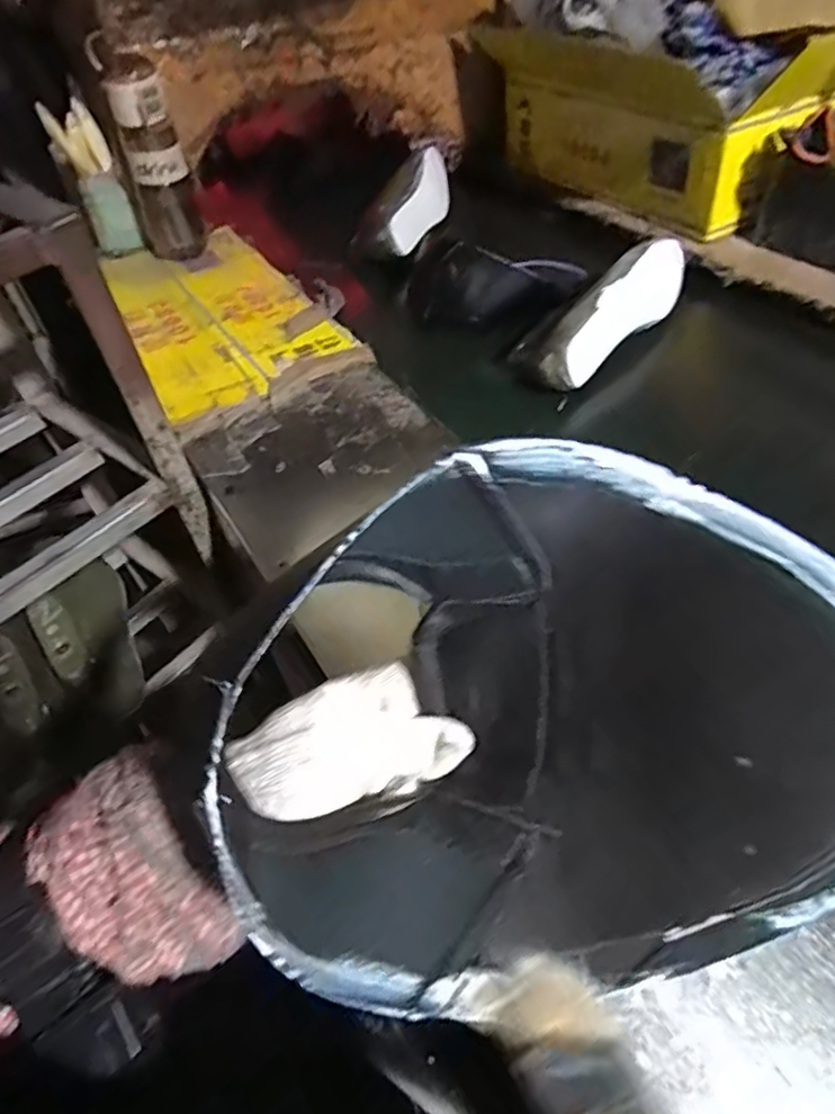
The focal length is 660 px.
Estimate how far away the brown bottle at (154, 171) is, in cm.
87.9
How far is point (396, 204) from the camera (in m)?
0.948
